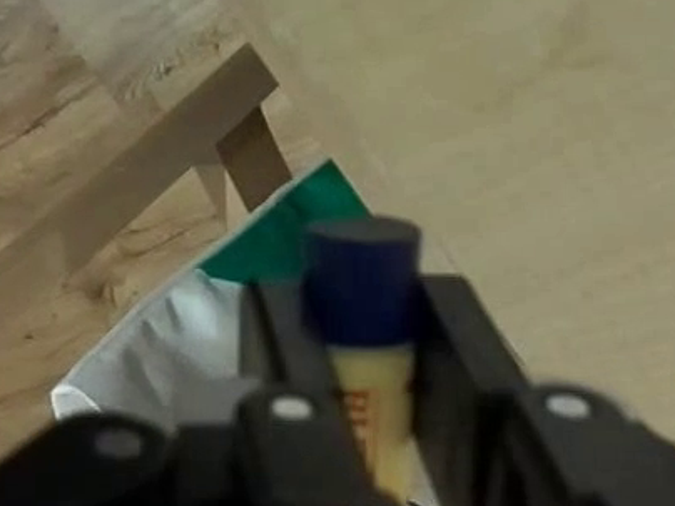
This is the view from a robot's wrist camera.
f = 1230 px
<question>Tell me whether the surface at (465, 122) is closer to the camera than the small yellow tube at (368, 374).
(1) Yes
(2) No</question>
<answer>2</answer>
<question>Is the separation between the surface at (156, 465) and the camera under 20cm?
(1) Yes
(2) No</question>
<answer>1</answer>
<question>Say the depth of the surface at (106, 421).
(1) 19cm
(2) 7cm
(3) 12cm</question>
<answer>3</answer>
<question>Can you estimate how far the small yellow tube at (368, 374) is from the surface at (182, 0)?
(1) 135cm
(2) 281cm
(3) 584cm
(4) 1214cm</question>
<answer>1</answer>
<question>How far does the surface at (532, 333) lie from the point of view of this shot?
(1) 44cm
(2) 26cm</question>
<answer>1</answer>
<question>In this picture, how far from the camera is the surface at (182, 0)?
(1) 146cm
(2) 1270cm
(3) 617cm
(4) 300cm</question>
<answer>1</answer>
<question>Judging from the image, how far is the surface at (495, 293) from the surface at (513, 97)?
(1) 8cm
(2) 4cm</question>
<answer>1</answer>
<question>From the camera's point of view, is the surface at (513, 97) more than 80cm away?
(1) Yes
(2) No</question>
<answer>2</answer>
